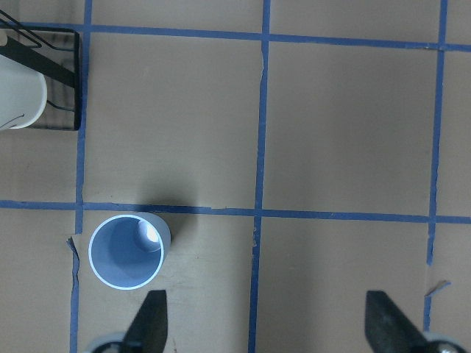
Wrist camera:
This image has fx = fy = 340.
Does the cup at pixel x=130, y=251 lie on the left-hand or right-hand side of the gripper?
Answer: That's left.
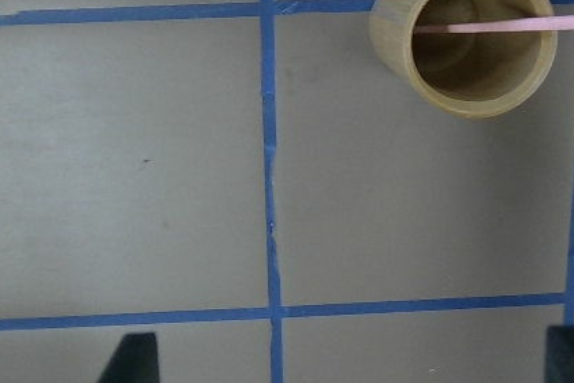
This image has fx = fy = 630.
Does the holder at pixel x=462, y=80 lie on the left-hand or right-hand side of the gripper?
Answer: That's right.
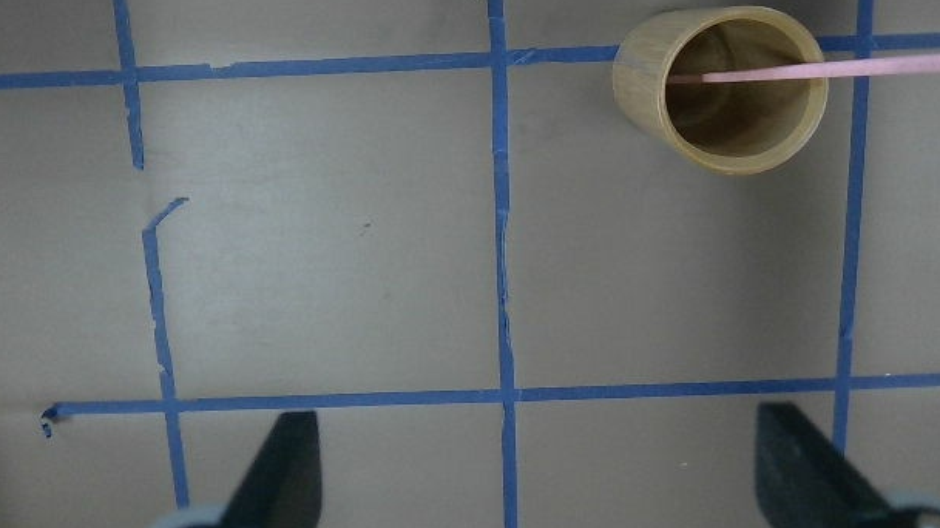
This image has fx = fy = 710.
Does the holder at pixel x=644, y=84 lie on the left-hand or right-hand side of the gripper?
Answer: That's right.
